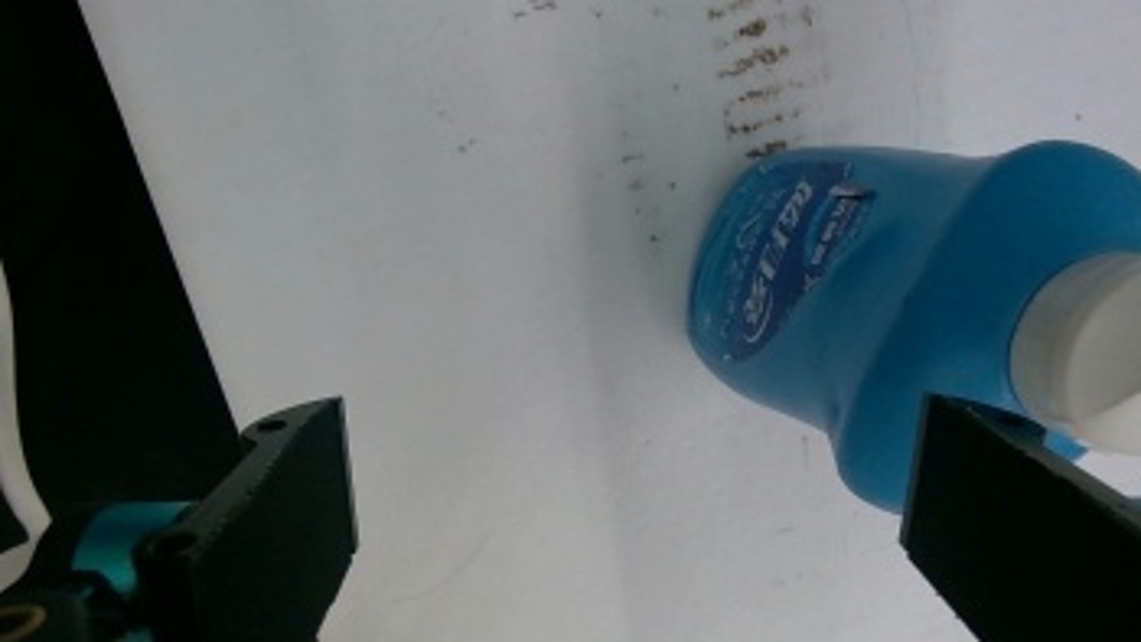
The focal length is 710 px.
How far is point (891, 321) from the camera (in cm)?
14.4
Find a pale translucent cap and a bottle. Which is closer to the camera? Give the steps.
Pale translucent cap: at (1126, 350), depth ≈ 10.4 cm
Bottle: at (982, 281), depth ≈ 13.0 cm
Depths: 10.4 < 13.0
Closer: pale translucent cap
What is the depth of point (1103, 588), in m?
0.066
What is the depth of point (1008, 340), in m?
0.125
